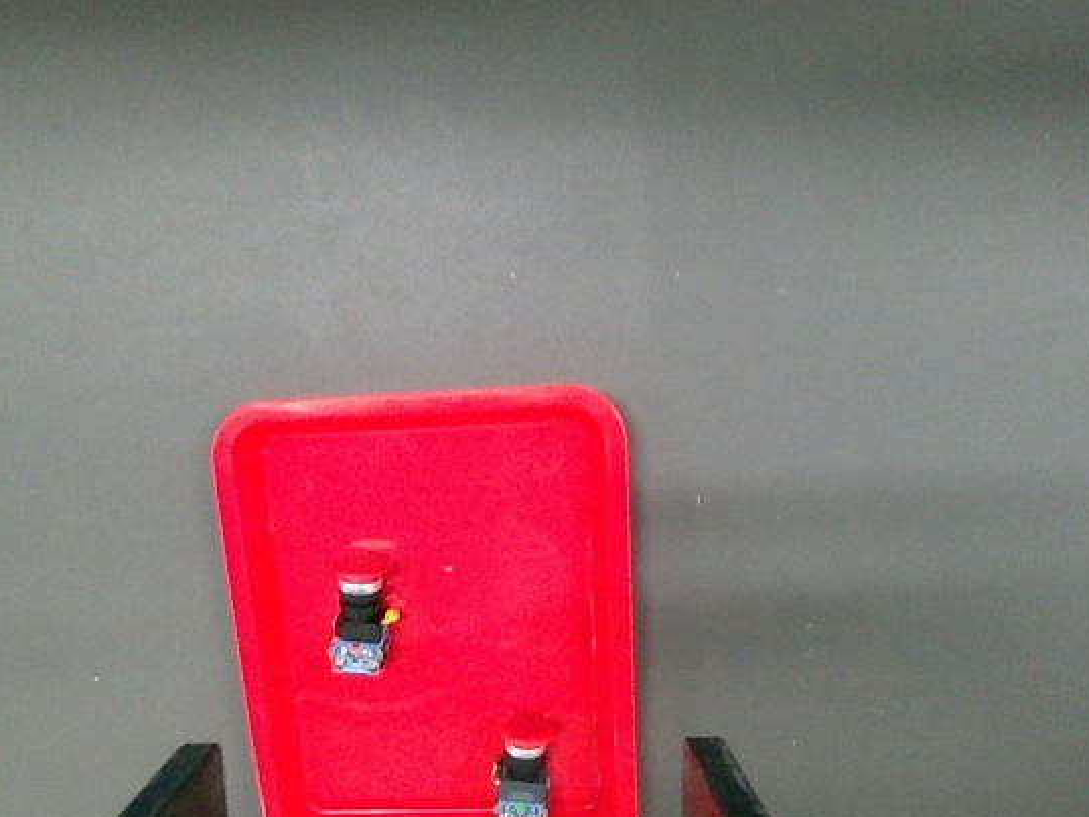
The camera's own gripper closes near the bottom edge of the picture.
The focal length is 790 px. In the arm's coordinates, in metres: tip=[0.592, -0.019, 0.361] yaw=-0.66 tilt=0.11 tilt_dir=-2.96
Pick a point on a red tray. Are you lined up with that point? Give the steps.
Red tray: pixel (493, 491)
Spot straight below the gripper: (533, 493)
Offset right in the image ≈ -0.027 m
Offset up in the image ≈ 0.002 m
Image right, in the arm's axes = (cos(yaw), sin(yaw)) = (cos(-0.66), sin(-0.66)) = (0.790, -0.613)
Image up, in the arm's axes = (-sin(yaw), cos(yaw)) = (0.613, 0.790)
Move = offset right * image right + offset up * image up = -0.027 * (0.790, -0.613) + 0.002 * (0.613, 0.790) = (-0.020, 0.018) m
New position = tip + move = (0.592, -0.019) + (-0.020, 0.018) = (0.572, -0.001) m
Distance to move = sqrt((-0.020)^2 + 0.018^2) = 0.027 m
Lined up (within 0.02 m)? 0.027 >= 0.02, so no
